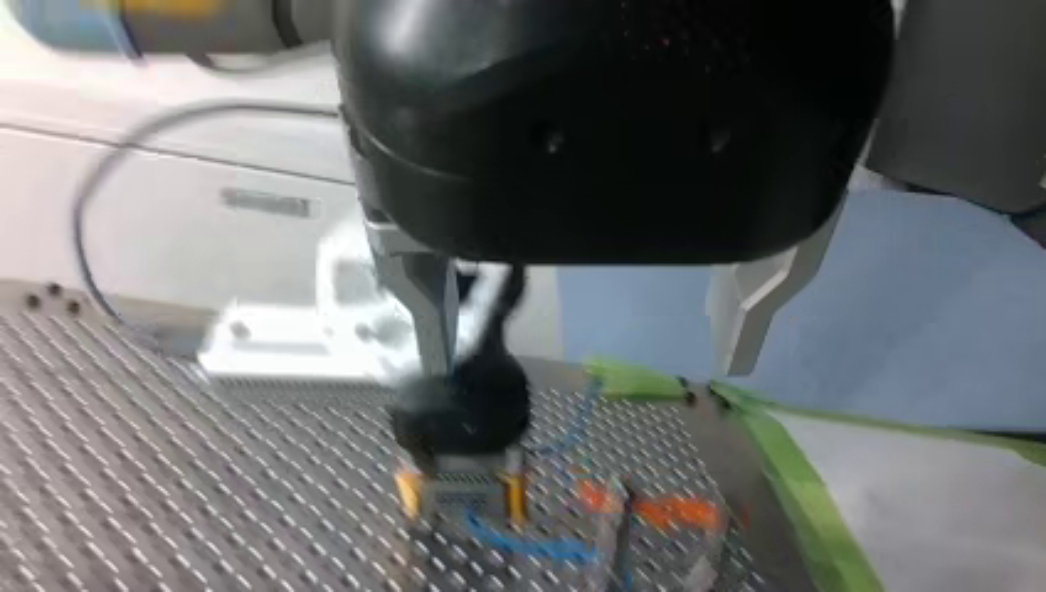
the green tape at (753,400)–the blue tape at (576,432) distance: 0.206 metres
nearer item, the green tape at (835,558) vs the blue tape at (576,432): The green tape
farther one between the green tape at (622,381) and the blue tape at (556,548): The green tape
